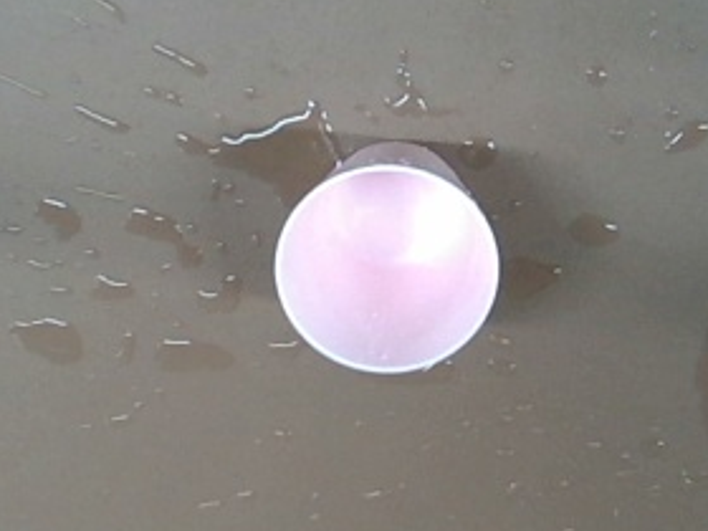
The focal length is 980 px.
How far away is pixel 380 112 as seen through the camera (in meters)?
0.406

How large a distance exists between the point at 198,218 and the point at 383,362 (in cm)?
12.2

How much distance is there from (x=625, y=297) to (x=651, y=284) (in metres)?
0.012

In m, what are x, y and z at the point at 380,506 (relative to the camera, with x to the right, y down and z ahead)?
(0.013, 0.118, 0.472)

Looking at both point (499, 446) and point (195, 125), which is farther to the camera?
point (499, 446)

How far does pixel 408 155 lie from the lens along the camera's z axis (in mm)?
366

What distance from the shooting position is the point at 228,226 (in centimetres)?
42.9

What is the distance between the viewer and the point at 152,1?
0.398m

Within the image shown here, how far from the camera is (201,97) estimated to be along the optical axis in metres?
0.410

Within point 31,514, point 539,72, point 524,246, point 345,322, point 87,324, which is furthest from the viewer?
point 31,514

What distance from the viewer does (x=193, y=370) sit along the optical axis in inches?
17.89

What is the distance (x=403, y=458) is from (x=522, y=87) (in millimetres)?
180

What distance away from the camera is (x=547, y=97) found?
39.9 cm

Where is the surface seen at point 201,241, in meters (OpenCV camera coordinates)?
(-0.068, -0.010, 0.432)

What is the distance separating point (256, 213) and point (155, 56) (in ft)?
0.254

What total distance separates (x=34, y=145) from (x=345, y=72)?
138 millimetres

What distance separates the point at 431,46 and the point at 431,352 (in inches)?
4.94

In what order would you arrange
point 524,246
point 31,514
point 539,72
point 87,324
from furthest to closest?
1. point 31,514
2. point 87,324
3. point 524,246
4. point 539,72

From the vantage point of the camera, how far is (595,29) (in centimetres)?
38.9

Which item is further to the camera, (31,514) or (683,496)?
(31,514)

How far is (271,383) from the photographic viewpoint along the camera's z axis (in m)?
0.453

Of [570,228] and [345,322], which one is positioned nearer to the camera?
[345,322]

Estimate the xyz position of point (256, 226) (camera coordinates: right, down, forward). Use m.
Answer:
(-0.043, -0.017, 0.428)
